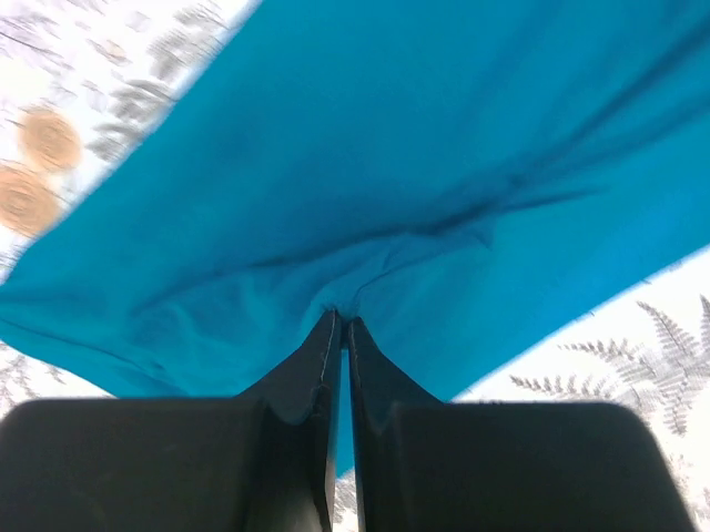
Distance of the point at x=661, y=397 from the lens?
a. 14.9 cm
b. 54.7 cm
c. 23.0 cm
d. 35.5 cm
c. 23.0 cm

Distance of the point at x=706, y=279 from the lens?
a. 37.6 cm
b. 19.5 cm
b. 19.5 cm

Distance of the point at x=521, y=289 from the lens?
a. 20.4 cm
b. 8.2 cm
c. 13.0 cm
a. 20.4 cm

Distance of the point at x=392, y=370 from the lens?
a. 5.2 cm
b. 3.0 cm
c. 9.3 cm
c. 9.3 cm

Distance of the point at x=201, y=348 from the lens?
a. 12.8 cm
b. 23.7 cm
b. 23.7 cm

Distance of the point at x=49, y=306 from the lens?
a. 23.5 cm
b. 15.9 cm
a. 23.5 cm

